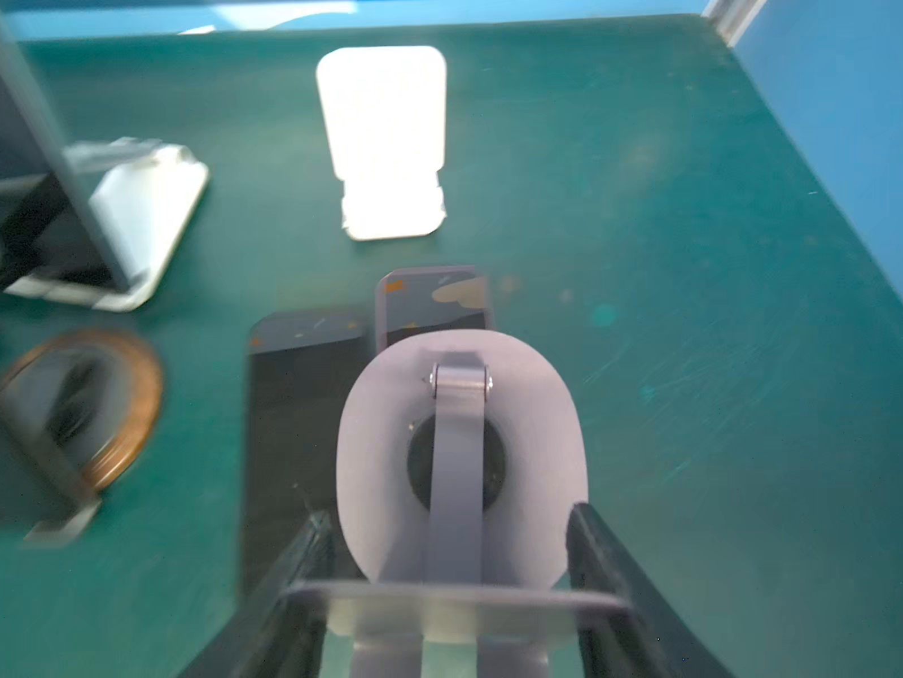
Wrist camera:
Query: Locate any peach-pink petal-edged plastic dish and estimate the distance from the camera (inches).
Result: Not in the image.
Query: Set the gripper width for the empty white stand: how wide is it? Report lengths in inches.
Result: 2.8
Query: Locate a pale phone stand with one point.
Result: (x=460, y=458)
